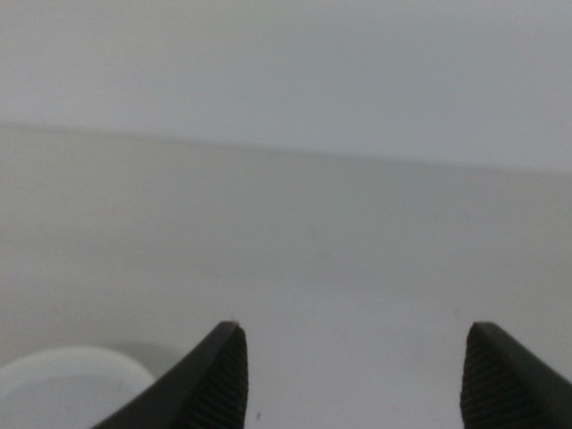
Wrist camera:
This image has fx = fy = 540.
To face the white bowl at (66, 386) head-on, the hand should translate 21.3cm to the left and 20.5cm down.
The forward offset of the white bowl from the gripper's fingertips along the gripper's axis is 25.2cm.
